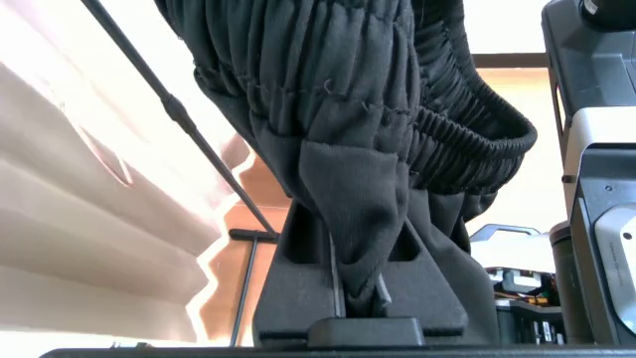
**Question:** The point at 498,270 closer than the point at 564,68?
**Answer:** no

**Question:** I want to know how far the point at 498,270 is from the point at 210,290. [inches] Roughly is fine. Number only.
**Answer:** 40

**Question:** How far is the point at 210,290 from me, looking through this camera (inches)? Roughly is fine. Number only.
**Answer:** 50

**Question:** Looking at this photo, would you say the point at 530,316 is nearer to the camera than the point at 576,56?
**Answer:** no

**Question:** does the camera sit more than 30 inches from the point at 599,64
**Answer:** no

